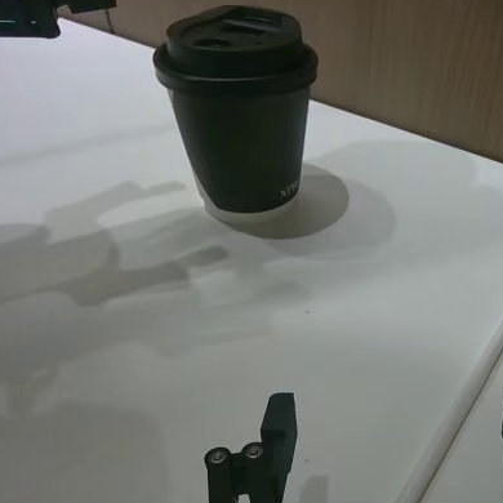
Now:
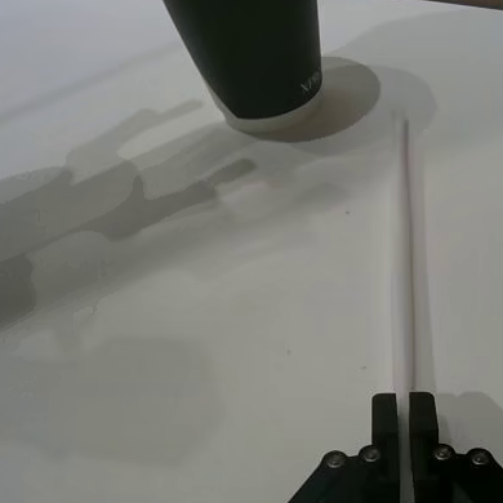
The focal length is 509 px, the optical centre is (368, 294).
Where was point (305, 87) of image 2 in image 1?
[283, 192]
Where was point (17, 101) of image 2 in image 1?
[2, 152]
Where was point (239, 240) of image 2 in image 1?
[204, 323]
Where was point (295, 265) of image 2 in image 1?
[254, 354]
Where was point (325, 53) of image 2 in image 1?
[304, 162]
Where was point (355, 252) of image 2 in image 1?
[310, 349]
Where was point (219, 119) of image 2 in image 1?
[199, 204]
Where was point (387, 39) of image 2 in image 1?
[360, 156]
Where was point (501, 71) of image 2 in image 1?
[454, 203]
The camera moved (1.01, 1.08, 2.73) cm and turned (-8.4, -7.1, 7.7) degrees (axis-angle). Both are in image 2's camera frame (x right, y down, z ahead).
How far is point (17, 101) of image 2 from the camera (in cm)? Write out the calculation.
Same point in image 1: (2, 152)
Lens distortion: too large to triangulate
Depth ~ 34.4 cm
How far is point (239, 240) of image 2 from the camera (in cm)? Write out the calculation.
Same point in image 1: (204, 323)
Lens distortion: small
Without the rotation = (204, 323) rotated by (8.4, 7.1, -7.7) degrees = (271, 266)
Parallax in x = 271 - 239 = 32 px
Pixels from centre = 271 - 368 = -97 px
Depth = (focal length * move right - pixels from centre * move ahead) / parallax = (509 * 1.01 - (-97) * 2.73) / 32 = (514.09 - (-264.81)) / 32 = 778.9 / 32 = 24.3 cm
